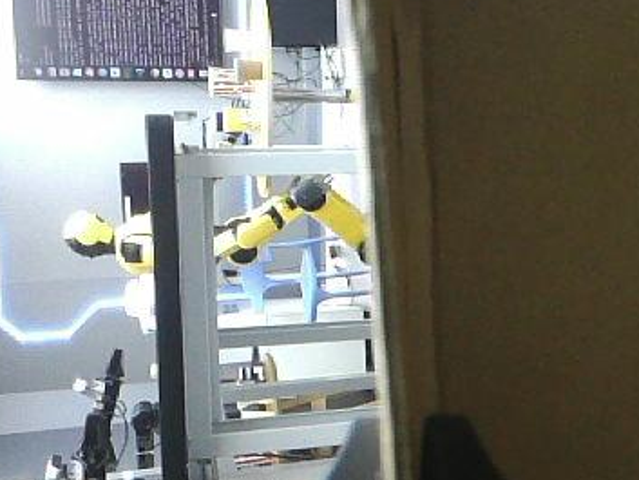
d(the metal rack at (198,310), the spot at (15,62)) - 13 feet.
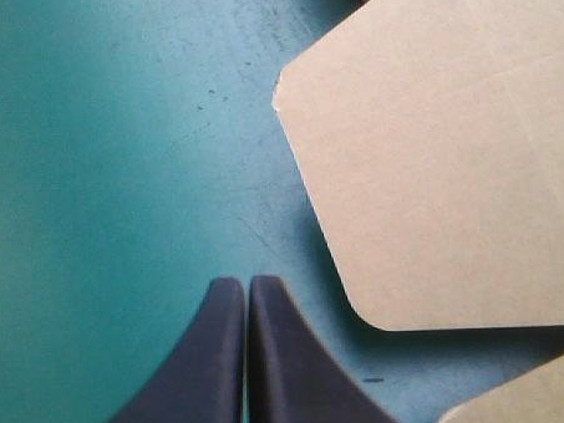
d(the spot at (239,311), the spot at (262,25)) - 1 foot.
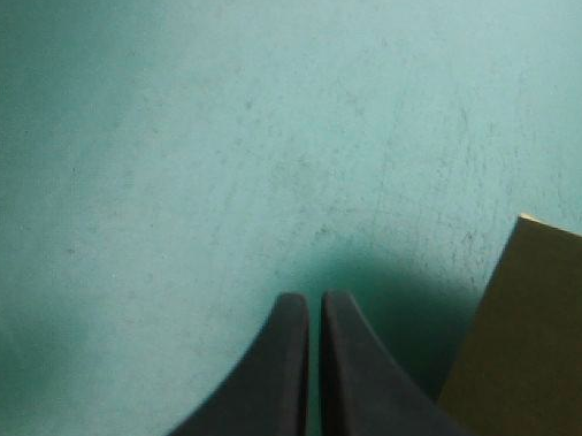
d(the spot at (288,430), the spot at (403,128)) - 1 foot.
